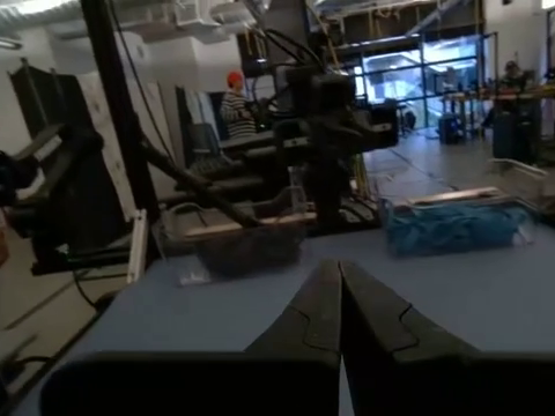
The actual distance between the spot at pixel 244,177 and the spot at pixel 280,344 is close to 4 feet.
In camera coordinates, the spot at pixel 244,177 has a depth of 4 feet.
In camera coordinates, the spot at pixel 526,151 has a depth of 13 feet.
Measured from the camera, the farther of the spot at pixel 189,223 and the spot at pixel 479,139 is the spot at pixel 479,139.
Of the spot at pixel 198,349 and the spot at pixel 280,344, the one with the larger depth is the spot at pixel 198,349.
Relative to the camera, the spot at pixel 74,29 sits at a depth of 13 feet.
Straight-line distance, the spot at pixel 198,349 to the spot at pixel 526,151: 15 feet.
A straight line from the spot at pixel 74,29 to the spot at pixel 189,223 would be 13 feet long.
